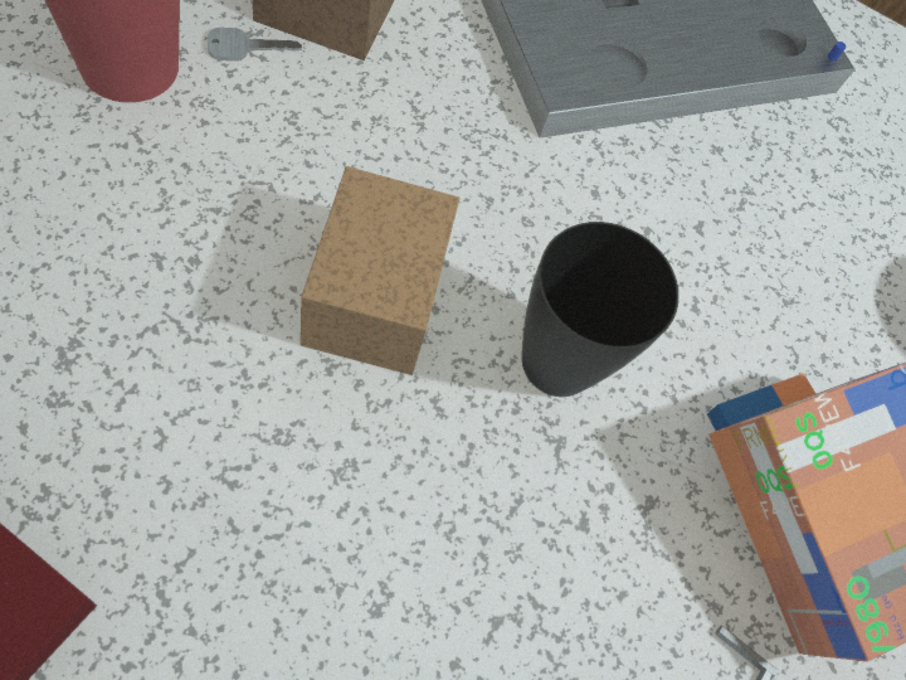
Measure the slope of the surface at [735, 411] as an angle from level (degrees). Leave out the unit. 0
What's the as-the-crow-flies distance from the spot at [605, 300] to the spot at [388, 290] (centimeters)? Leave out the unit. 10.8
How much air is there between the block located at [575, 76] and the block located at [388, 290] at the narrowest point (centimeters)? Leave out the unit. 9.9
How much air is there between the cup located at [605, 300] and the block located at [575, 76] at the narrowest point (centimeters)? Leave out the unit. 11.7
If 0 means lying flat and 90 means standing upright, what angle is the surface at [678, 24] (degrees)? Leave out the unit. 0
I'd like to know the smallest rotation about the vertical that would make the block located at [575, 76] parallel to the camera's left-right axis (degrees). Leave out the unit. 18
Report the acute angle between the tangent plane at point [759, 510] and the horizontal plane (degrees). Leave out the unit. 90
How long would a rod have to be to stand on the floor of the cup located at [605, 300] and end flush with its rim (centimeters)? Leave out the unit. 7.9
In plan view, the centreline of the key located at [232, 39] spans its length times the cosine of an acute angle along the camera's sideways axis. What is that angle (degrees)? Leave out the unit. 6
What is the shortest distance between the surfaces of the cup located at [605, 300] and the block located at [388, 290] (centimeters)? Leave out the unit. 4.1
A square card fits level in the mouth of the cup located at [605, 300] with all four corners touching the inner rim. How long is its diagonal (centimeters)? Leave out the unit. 6.0
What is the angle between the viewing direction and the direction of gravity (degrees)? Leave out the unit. 28
